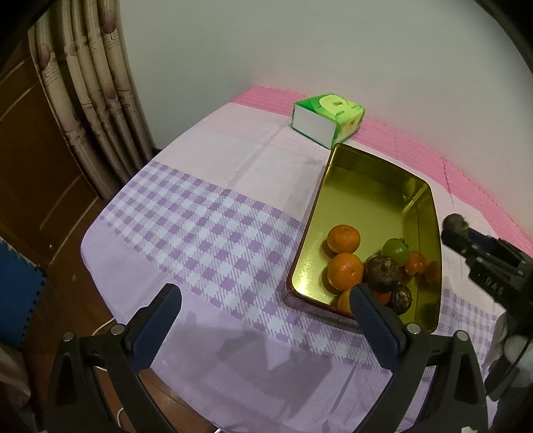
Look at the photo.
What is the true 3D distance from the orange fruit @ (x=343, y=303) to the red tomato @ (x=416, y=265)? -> approx. 119 mm
